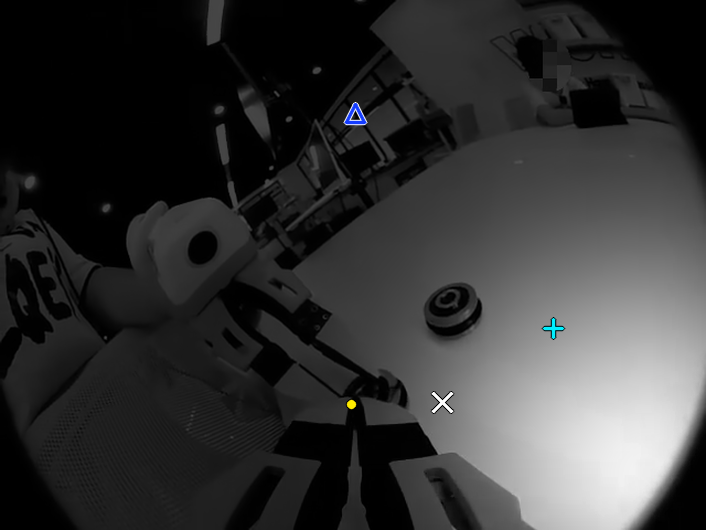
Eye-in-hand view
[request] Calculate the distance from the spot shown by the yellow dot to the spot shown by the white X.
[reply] 61 millimeters
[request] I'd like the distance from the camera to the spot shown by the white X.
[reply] 119 millimeters
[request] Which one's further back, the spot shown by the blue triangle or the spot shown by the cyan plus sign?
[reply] the spot shown by the blue triangle
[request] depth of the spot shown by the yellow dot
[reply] 97 millimeters
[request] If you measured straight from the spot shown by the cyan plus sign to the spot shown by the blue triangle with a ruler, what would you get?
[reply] 4336 millimeters
